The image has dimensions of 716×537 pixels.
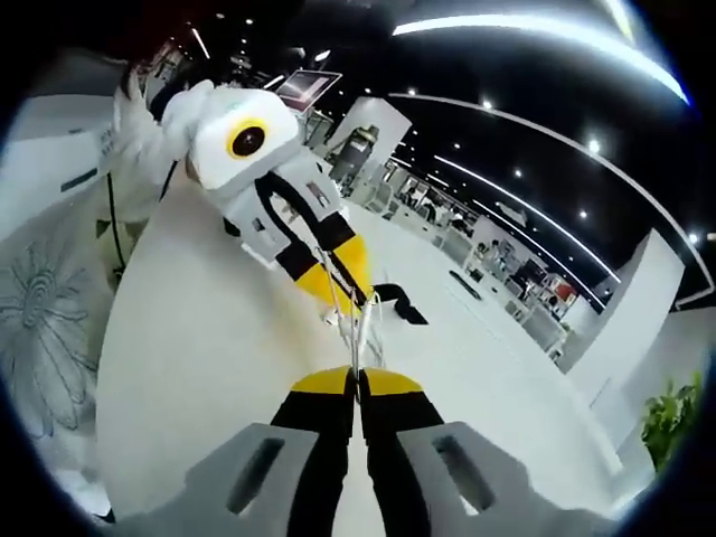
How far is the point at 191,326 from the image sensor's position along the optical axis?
108mm

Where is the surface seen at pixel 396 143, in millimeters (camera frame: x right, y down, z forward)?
(886, -2668, 4616)

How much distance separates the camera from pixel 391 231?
0.795 metres

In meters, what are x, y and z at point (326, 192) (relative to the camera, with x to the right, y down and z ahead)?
(-0.021, -0.052, 0.163)

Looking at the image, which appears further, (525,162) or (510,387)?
(525,162)

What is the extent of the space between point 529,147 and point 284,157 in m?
4.027

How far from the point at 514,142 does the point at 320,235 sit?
4138 mm

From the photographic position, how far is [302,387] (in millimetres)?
87

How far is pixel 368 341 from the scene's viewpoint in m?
0.199

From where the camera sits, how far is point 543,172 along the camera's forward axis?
2.769 metres

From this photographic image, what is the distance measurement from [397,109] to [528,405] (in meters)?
5.490

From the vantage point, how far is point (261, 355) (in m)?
0.125

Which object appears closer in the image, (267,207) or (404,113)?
(267,207)

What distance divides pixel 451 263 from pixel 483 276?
68.96 inches

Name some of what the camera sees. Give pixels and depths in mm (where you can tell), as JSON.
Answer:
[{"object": "white desktop", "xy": [493, 369], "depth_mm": 304}, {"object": "hall", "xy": [505, 257]}, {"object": "Velcro strap", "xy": [402, 305], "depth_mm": 287}]

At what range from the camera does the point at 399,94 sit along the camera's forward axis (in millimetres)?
3590

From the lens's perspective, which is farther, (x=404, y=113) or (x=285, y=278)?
(x=404, y=113)

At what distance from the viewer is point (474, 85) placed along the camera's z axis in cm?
215.5
